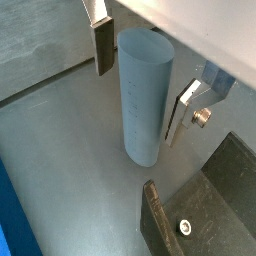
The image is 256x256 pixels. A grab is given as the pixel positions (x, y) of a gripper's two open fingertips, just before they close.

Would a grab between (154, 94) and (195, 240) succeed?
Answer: No

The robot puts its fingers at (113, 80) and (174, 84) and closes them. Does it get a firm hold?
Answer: Yes

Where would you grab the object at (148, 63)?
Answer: [[106, 88], [181, 91]]

